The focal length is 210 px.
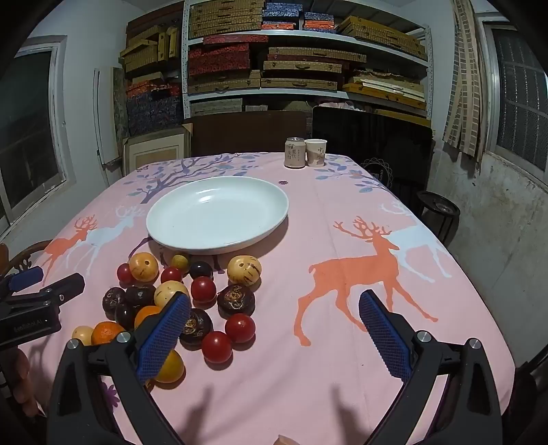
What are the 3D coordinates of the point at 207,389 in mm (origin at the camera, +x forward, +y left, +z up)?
(144, 61, -140)

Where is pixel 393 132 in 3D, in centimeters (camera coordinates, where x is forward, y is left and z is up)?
(122.8, -85.7, 73.3)

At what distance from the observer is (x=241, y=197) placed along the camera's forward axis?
439 mm

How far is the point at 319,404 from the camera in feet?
0.438

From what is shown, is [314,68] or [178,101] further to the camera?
[178,101]

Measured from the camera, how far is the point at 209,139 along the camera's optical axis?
138.0 cm

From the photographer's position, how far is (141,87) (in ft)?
3.866

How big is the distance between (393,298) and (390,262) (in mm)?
72

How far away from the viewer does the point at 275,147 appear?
1420mm

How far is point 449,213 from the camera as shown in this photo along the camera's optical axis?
104.6 cm

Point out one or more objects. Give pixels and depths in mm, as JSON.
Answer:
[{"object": "outer tomato", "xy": [216, 346], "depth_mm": 160}]

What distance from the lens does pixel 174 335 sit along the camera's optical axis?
0.084m

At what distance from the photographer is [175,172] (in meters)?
0.616

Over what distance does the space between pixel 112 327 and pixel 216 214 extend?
277mm

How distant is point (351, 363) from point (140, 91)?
2.062 meters

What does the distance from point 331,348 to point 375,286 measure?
0.107m

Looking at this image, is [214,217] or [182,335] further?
[214,217]

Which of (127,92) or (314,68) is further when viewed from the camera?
(127,92)
